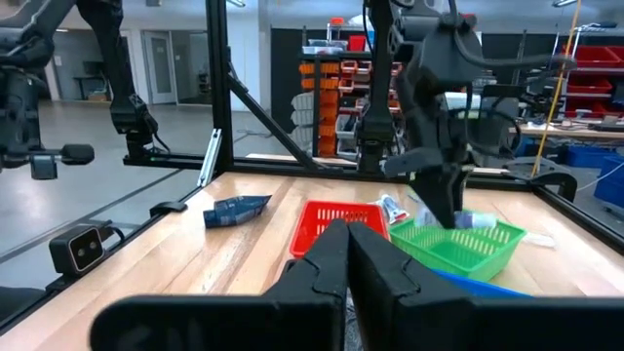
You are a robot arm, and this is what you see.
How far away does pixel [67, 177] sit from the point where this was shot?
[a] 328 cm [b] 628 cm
a
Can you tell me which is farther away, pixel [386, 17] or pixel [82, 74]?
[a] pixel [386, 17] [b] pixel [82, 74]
b
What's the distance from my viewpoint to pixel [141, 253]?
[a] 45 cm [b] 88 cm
a
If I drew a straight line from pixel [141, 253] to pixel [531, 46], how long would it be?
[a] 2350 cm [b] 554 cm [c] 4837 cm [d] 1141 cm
b
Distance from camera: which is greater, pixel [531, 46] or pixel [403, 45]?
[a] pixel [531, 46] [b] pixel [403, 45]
a
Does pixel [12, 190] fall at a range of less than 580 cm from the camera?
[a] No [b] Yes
b
